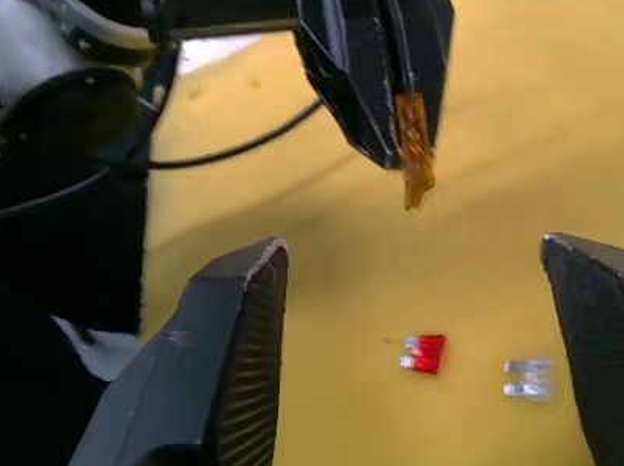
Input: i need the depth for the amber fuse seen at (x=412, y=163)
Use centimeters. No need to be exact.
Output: approximately 12 cm
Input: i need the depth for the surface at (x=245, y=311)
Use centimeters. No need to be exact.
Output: approximately 7 cm
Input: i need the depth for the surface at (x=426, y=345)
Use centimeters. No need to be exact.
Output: approximately 28 cm
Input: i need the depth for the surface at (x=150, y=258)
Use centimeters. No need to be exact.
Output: approximately 40 cm
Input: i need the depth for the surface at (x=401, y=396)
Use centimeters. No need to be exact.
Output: approximately 27 cm
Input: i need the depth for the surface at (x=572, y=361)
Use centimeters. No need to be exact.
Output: approximately 9 cm
